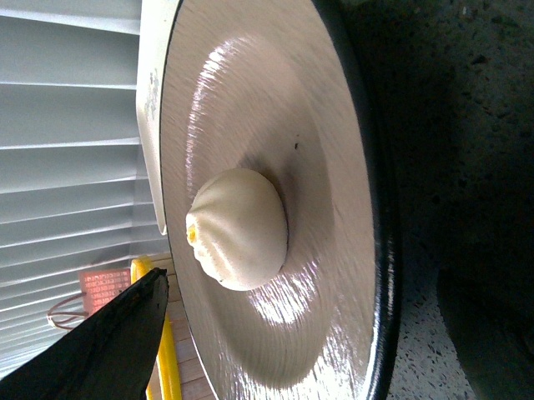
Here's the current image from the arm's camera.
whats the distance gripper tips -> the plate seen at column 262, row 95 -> 0.093 metres
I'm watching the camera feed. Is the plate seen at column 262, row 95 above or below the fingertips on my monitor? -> above
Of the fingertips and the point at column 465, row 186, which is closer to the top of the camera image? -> the point at column 465, row 186
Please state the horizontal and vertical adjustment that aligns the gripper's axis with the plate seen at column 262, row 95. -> left 0.010 metres; up 0.036 metres
